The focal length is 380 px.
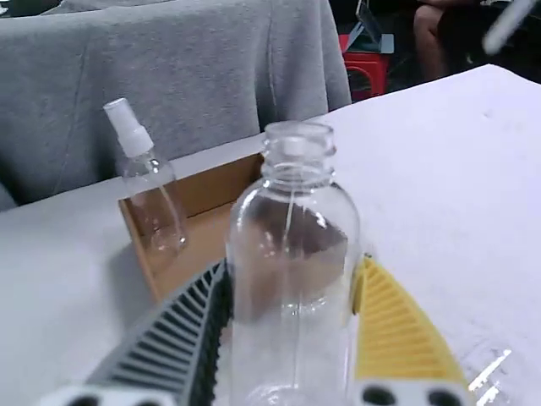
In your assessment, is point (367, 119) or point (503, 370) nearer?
point (503, 370)

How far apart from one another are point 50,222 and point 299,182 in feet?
1.532

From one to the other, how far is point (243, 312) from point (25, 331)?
1.067ft

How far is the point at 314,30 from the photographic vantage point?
0.543m

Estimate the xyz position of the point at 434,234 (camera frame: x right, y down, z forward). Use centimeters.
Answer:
(17.5, 3.1, 40.9)

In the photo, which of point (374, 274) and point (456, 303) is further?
point (456, 303)

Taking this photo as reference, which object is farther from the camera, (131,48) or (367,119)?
(367,119)

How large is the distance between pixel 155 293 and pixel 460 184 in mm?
381

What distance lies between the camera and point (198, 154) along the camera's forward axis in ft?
1.925

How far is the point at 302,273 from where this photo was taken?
0.374 ft

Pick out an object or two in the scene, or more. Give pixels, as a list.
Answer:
- clear bottle (292, 280)

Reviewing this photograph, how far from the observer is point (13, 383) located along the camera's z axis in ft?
1.015

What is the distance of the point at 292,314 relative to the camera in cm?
11.8

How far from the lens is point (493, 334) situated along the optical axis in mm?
313

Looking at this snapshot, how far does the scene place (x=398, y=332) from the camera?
9.4 cm

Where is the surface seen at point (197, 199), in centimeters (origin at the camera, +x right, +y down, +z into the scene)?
(-8.6, -0.8, 44.4)

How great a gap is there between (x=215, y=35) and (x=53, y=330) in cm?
37.5

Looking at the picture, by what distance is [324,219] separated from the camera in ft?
0.367
